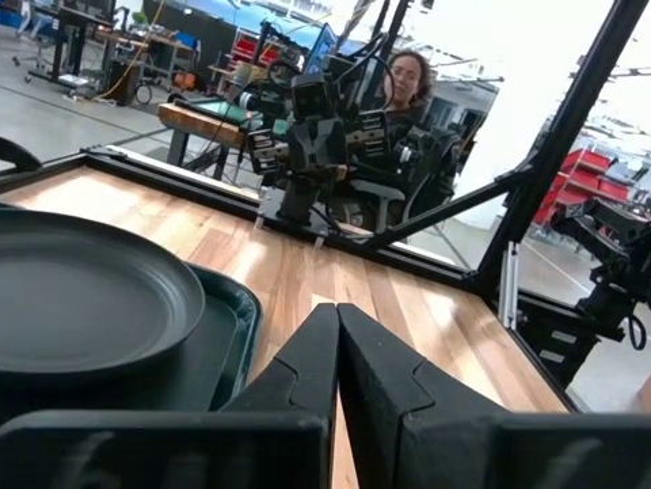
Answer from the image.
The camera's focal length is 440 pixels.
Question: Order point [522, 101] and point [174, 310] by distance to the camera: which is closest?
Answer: point [174, 310]

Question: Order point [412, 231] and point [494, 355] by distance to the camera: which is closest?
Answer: point [494, 355]

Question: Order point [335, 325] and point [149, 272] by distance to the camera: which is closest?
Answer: point [335, 325]

